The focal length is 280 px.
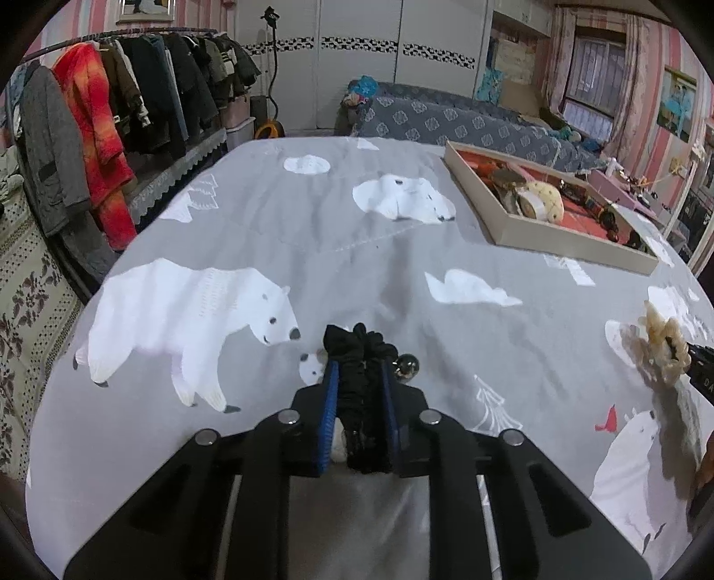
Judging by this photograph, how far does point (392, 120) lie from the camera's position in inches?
49.16

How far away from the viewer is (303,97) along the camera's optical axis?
8.762 feet

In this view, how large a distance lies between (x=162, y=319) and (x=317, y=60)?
3508 mm

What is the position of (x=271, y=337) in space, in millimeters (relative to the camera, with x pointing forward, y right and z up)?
(154, -50, -26)

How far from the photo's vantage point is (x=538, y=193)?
0.816ft

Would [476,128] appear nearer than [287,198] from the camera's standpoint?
No

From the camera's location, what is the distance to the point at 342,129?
2.432m

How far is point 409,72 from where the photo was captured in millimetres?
2449

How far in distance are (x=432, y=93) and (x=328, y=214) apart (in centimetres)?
321.0

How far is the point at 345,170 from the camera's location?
317 mm

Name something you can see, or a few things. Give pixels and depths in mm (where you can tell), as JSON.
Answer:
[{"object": "cream scrunchie", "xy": [661, 344]}, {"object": "black scrunchie", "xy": [357, 344], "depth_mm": 134}, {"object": "small silver bead", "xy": [407, 366], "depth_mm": 136}, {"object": "tray", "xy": [558, 234], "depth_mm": 219}]

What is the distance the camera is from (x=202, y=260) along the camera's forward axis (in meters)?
0.192

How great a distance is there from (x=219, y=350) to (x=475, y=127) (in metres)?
1.659

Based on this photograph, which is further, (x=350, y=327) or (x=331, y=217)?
(x=331, y=217)

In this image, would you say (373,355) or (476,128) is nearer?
(373,355)

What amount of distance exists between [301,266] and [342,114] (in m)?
2.760

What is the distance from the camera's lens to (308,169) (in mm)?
311

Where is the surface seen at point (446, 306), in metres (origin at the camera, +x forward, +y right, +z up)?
(0.179, 0.060, -0.009)
